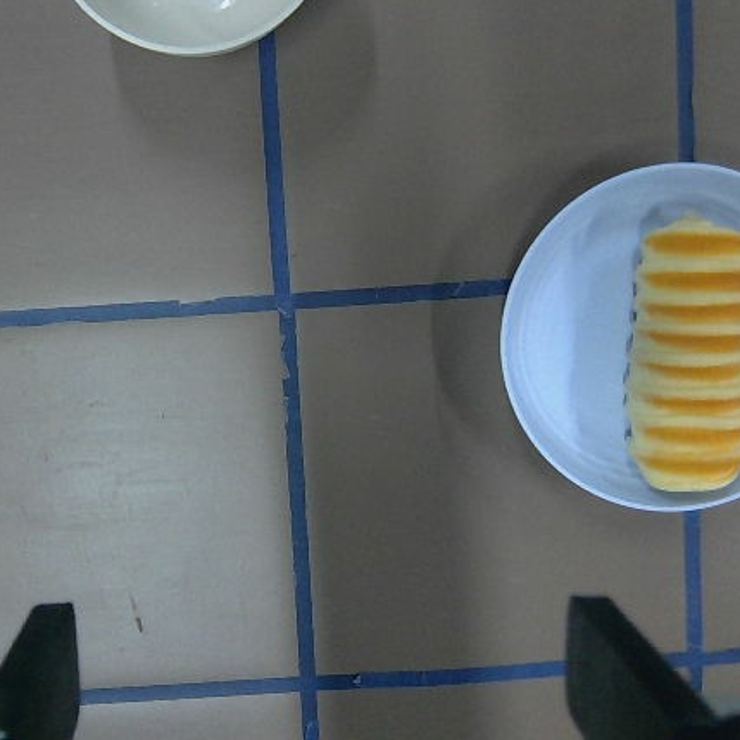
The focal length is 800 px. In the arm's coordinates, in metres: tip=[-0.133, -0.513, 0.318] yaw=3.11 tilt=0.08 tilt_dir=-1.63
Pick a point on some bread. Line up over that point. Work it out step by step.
Bread: at (694, 356)
Where the gripper would land: (279, 405)
Offset right in the image ≈ 0.227 m
Offset up in the image ≈ 0.029 m
Image right, in the arm's axes = (cos(yaw), sin(yaw)) = (cos(3.11), sin(3.11)) = (-1.000, 0.032)
Image up, in the arm's axes = (-sin(yaw), cos(yaw)) = (-0.032, -1.000)
Move = offset right · image right + offset up · image up = 0.227 · (-1.000, 0.032) + 0.029 · (-0.032, -1.000) = (-0.228, -0.022) m
Goal = tip + move = (-0.133, -0.513) + (-0.228, -0.022) = (-0.361, -0.535) m
Length of the move = √((-0.228)² + (-0.022)²) = 0.229 m
Lined up before moving (within 0.02 m)? 0.229 ≥ 0.02, so no
